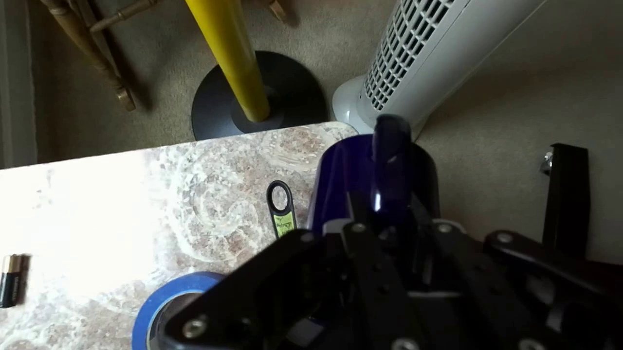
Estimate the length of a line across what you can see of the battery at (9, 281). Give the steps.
Physical size ≈ 4.8 cm
Edge pixels: (9, 306), (11, 254)
Apparent size = √((11 - 9)² + (306 - 254)²) = 52 px
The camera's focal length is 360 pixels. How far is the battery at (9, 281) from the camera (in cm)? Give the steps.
Depth = focal length × physical size / apparent size = 360 × 4.8 / 52 = 33.2 cm
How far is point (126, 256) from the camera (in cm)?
35.4
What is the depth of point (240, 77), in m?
0.614
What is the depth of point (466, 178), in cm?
94.5
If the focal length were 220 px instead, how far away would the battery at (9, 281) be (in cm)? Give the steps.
Depth = focal length × physical size / apparent size = 220 × 4.8 / 52 = 20.3 cm
